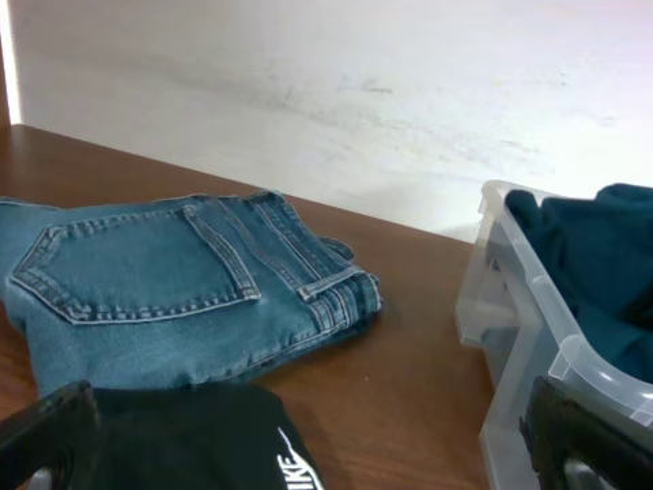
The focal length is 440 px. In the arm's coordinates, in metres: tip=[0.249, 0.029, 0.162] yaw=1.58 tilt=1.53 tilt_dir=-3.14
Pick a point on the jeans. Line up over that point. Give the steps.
Jeans: pixel (169, 293)
Going straight down, the gripper lands: below the image
Offset right in the image ~ -0.080 m
Offset up in the image ~ 0.188 m
Image right, in the arm's axes = (cos(yaw), sin(yaw)) = (cos(1.58), sin(1.58)) = (-0.009, 1.000)
Image up, in the arm's axes = (-sin(yaw), cos(yaw)) = (-1.000, -0.009)
Move = offset right * image right + offset up * image up = -0.080 * (-0.009, 1.000) + 0.188 * (-1.000, -0.009) = (-0.187, -0.082) m
Goal = tip + move = (0.249, 0.029) + (-0.187, -0.082) = (0.062, -0.053) m
Distance to move = sqrt((-0.187)**2 + (-0.082)**2) = 0.204 m
Already lined up (within 0.02 m)? 0.204 >= 0.02, so no
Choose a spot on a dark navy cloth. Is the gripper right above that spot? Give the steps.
Dark navy cloth: pixel (607, 240)
Going straight down, the gripper lands: below the image
Offset right in the image ~ 0.221 m
Offset up in the image ~ 0.215 m
Image right, in the arm's axes = (cos(yaw), sin(yaw)) = (cos(1.58), sin(1.58)) = (-0.009, 1.000)
Image up, in the arm's axes = (-sin(yaw), cos(yaw)) = (-1.000, -0.009)
Move = offset right * image right + offset up * image up = 0.221 * (-0.009, 1.000) + 0.215 * (-1.000, -0.009) = (-0.217, 0.219) m
Goal = tip + move = (0.249, 0.029) + (-0.217, 0.219) = (0.032, 0.248) m
Distance to move = sqrt((-0.217)**2 + 0.219**2) = 0.308 m
Lined up (within 0.02 m)? 0.308 >= 0.02, so no
